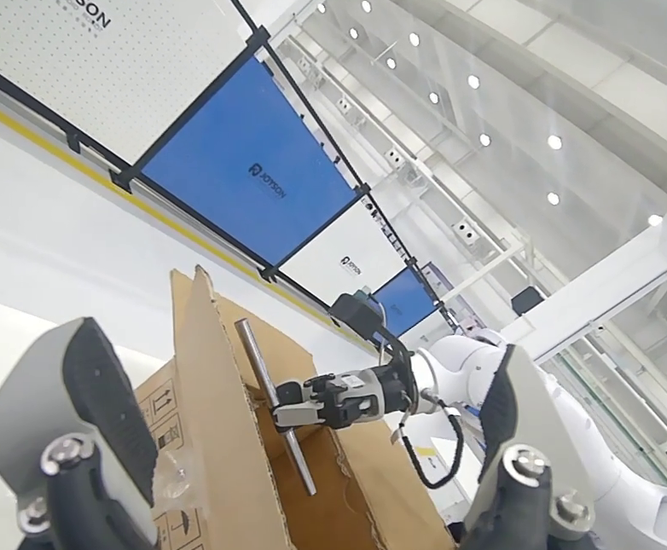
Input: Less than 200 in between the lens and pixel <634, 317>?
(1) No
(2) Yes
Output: (1) No
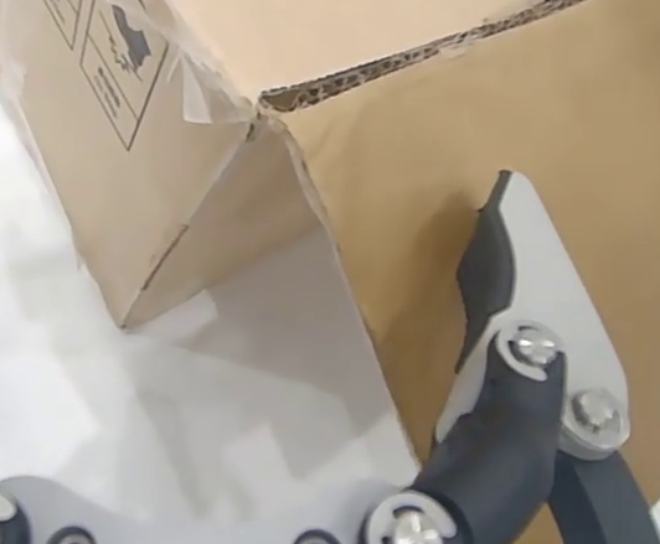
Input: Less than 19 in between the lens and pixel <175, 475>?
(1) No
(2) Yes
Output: (2) Yes
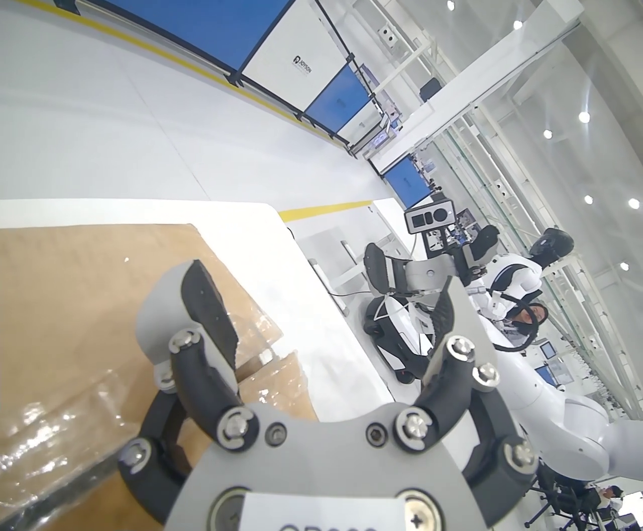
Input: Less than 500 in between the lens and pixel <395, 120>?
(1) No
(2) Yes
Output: (2) Yes
